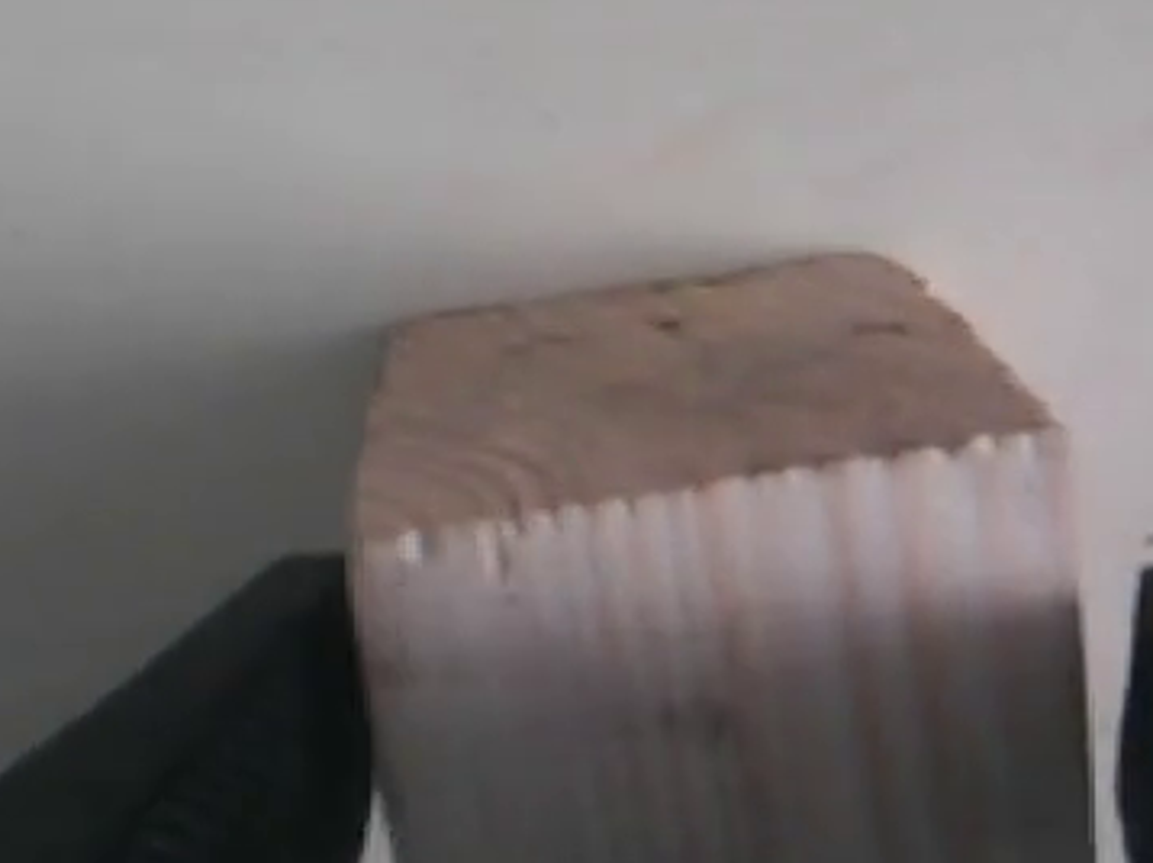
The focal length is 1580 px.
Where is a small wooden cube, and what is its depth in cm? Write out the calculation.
Location: (716, 584)
Opposite edges: (375, 715), (1081, 655)
Apparent size = sqrt((1081 - 375)**2 + (715 - 655)**2) = 709 px
Physical size ~ 4.8 cm
Depth = focal length * physical size / apparent size = 1580 * 4.8 / 709 = 10.7 cm
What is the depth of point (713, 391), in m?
0.120
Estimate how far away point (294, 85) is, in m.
0.141
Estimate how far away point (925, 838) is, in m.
0.111
